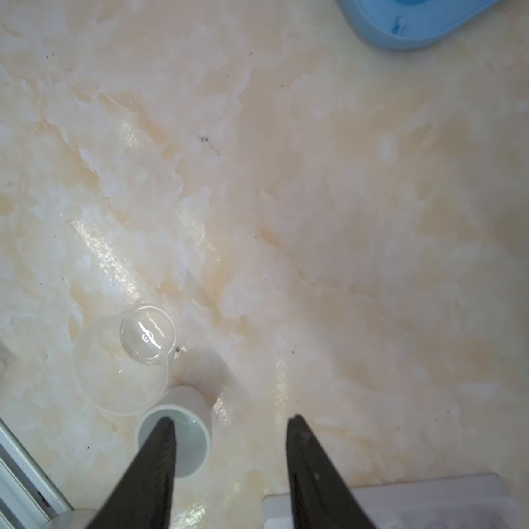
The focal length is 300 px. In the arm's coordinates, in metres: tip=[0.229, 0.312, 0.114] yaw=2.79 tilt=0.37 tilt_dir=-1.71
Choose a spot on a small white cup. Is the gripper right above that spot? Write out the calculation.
Small white cup: at (183, 404)
Spot straight below the gripper: (238, 328)
Offset right in the image: about -0.031 m
Offset up in the image: about -0.033 m
Image right, in the arm's axes = (cos(yaw), sin(yaw)) = (cos(2.79), sin(2.79)) = (-0.939, 0.344)
Image up, in the arm's axes = (-sin(yaw), cos(yaw)) = (-0.344, -0.939)
Move = offset right * image right + offset up * image up = -0.031 * (-0.939, 0.344) + (-0.033) * (-0.344, -0.939) = (0.040, 0.020) m
Goal = tip + move = (0.229, 0.312) + (0.040, 0.020) = (0.269, 0.332) m
Distance to move = sqrt(0.040^2 + 0.020^2) = 0.045 m
Lined up (within 0.02 m)? 0.045 >= 0.02, so no
